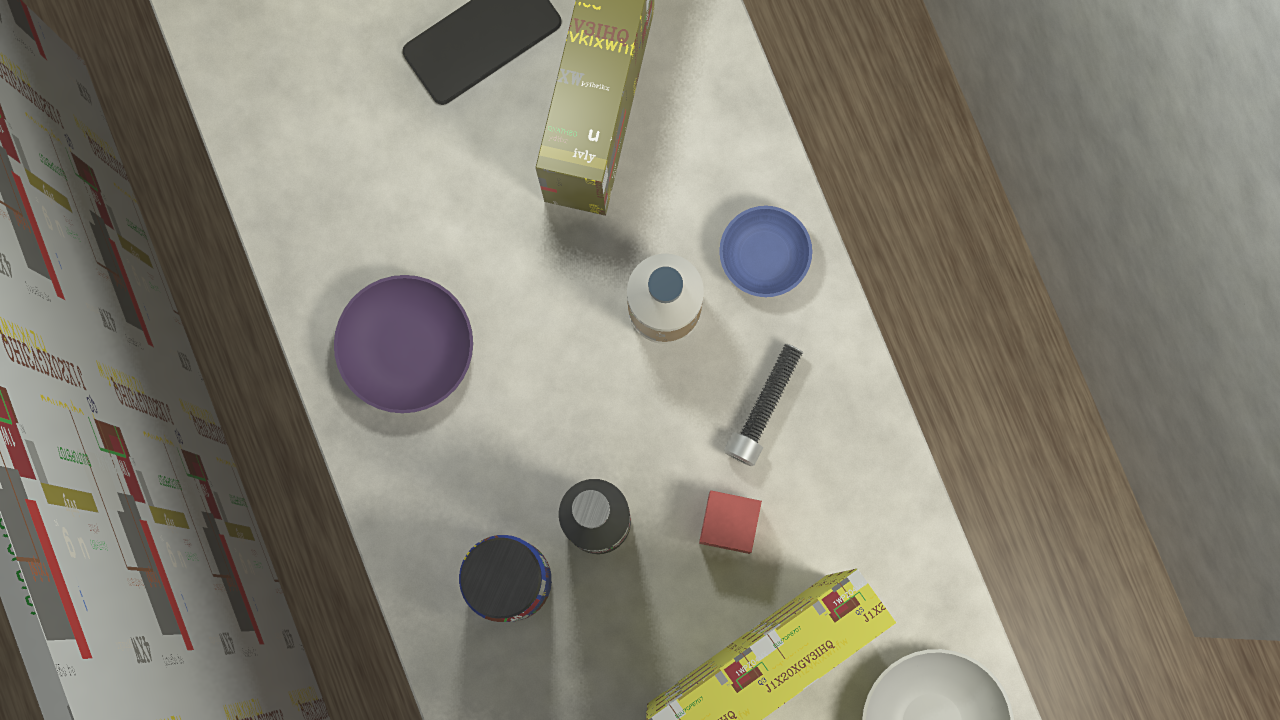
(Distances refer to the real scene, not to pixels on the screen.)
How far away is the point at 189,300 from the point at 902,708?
115.6 cm

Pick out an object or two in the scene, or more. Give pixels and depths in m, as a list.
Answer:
- jar (505,579): 1.759 m
- bottle (595,516): 1.667 m

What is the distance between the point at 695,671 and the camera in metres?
1.826

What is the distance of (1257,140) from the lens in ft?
5.630

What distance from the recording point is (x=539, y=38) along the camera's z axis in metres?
1.943

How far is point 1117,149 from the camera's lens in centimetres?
209.6

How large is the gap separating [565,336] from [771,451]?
21.7 cm

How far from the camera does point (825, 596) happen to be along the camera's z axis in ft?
5.253

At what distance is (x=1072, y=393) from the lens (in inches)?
101.89

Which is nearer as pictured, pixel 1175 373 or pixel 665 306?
pixel 665 306

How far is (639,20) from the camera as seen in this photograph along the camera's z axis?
1.798m

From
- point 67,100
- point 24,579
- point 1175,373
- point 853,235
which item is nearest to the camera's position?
point 24,579

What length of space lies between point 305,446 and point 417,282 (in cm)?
73.8

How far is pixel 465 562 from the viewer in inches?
69.34

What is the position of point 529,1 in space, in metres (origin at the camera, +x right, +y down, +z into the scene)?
(-0.103, -0.335, 1.947)

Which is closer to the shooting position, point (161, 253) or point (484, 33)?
point (484, 33)

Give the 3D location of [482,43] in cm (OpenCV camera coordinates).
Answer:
(-14.7, -29.5, 194.3)

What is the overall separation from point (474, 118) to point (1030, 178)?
814 millimetres
